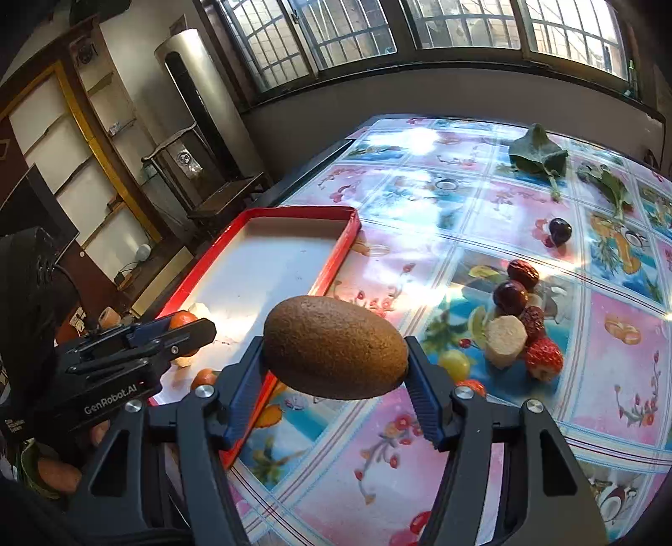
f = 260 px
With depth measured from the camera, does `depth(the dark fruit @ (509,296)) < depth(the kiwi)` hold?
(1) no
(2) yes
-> 1
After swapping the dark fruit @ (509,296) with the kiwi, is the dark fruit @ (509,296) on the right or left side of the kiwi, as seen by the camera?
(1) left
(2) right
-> 1
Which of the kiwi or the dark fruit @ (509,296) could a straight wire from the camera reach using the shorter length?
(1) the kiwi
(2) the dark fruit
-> 1
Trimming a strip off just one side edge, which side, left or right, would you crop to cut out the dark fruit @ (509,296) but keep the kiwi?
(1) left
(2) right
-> 2
